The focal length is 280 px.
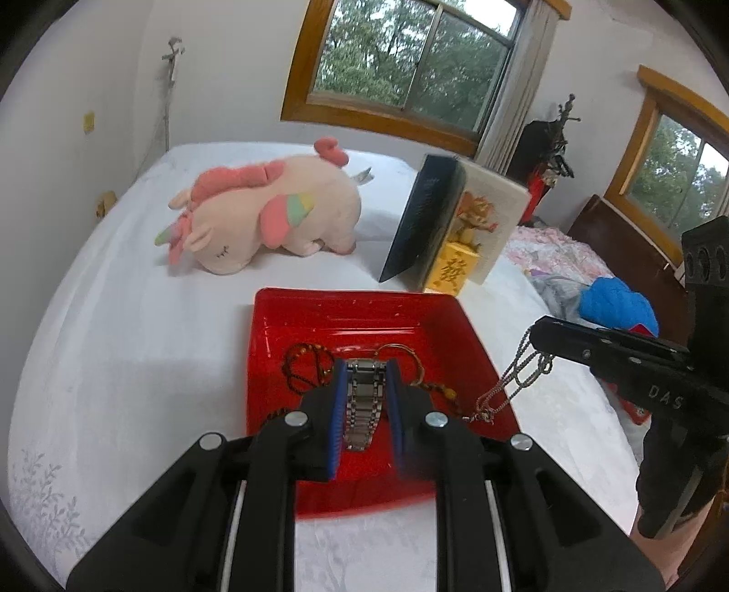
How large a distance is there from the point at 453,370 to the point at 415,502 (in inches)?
6.86

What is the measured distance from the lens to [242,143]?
2.905 ft

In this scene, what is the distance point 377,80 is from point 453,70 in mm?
593

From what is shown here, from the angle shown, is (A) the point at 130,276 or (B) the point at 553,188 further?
(B) the point at 553,188

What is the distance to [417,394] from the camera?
95 millimetres

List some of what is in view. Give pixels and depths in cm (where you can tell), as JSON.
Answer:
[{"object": "red tray", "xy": [319, 310], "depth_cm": 32.9}, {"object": "window", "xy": [410, 55]}, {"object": "silver chain", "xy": [506, 387]}, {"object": "metal watch band", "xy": [363, 410]}]

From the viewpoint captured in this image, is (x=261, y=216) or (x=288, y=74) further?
(x=288, y=74)

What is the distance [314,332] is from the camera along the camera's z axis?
348 millimetres

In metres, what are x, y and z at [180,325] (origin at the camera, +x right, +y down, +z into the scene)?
(-0.234, 0.033, 0.298)

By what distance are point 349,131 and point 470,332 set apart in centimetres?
170.7

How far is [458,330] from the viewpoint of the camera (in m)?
0.338

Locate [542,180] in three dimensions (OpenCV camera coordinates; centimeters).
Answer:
(151.5, -102.8, 189.4)

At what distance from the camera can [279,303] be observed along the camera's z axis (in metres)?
0.309

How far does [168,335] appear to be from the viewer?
0.283m

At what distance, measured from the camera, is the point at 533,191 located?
1958 mm

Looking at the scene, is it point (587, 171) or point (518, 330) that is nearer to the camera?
point (518, 330)

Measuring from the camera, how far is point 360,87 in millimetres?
1447

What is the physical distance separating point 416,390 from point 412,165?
2.090 m
